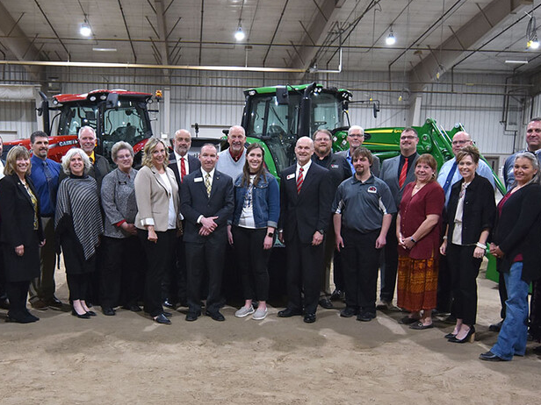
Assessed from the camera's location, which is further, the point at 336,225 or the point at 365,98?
the point at 365,98

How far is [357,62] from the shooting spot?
19462mm

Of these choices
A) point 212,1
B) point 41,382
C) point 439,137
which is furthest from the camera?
point 212,1

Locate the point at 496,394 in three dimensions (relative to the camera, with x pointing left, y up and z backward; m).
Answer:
(-1.46, -1.25, -3.25)

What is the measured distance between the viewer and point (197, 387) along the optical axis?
317 cm

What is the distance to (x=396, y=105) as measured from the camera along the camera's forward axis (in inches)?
811

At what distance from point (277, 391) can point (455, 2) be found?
13.8 metres

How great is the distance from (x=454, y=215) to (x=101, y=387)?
3.11 metres

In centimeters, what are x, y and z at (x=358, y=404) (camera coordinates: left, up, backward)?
(-54, -124, -303)

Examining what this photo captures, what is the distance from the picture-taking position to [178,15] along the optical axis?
1468 cm

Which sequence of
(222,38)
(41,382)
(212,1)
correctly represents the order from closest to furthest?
(41,382)
(212,1)
(222,38)

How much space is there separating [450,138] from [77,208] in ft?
19.9

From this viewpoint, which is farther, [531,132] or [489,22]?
[489,22]

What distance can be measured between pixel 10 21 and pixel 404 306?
49.5ft

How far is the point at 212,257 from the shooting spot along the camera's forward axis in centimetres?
462

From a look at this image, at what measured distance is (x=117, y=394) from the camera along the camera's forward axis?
3.01 meters

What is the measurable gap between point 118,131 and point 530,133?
736cm

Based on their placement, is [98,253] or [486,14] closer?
[98,253]

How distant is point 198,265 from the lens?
4.62 metres

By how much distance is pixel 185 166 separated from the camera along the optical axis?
504 centimetres

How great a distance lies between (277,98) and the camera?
7.53 metres

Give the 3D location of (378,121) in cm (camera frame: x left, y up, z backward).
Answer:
(-446, 338, -2096)

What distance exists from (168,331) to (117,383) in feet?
3.60
